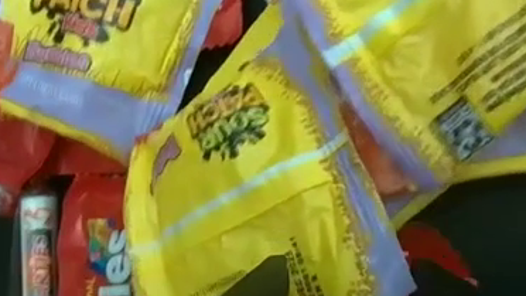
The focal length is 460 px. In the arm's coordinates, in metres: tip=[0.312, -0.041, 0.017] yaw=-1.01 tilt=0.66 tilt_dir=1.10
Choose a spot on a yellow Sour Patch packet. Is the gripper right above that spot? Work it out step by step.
Yellow Sour Patch packet: pixel (243, 210)
Where the gripper would land: (356, 274)
Offset right in the image ≈ -0.028 m
Offset up in the image ≈ 0.016 m
Image right, in the arm's axes = (cos(yaw), sin(yaw)) = (cos(-1.01), sin(-1.01)) = (0.532, -0.847)
Image up, in the arm's axes = (-sin(yaw), cos(yaw)) = (0.847, 0.532)
Move = offset right × image right + offset up × image up = -0.028 × (0.532, -0.847) + 0.016 × (0.847, 0.532) = (-0.001, 0.032) m
New position = tip + move = (0.312, -0.041) + (-0.001, 0.032) = (0.311, -0.009) m
Length of the move = √((-0.001)² + 0.032²) = 0.032 m
Lined up (within 0.02 m)? 0.032 ≥ 0.02, so no
